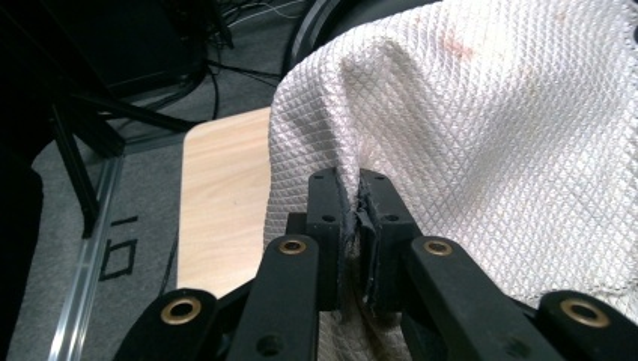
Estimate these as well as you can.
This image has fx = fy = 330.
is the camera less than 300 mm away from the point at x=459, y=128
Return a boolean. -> true
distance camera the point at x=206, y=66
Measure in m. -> roughly 1.48 m
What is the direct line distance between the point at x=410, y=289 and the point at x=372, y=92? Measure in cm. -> roughly 8 cm
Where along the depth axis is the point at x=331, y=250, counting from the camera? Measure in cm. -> roughly 8 cm
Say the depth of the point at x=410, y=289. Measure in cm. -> roughly 8 cm
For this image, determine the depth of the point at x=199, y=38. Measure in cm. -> roughly 149 cm
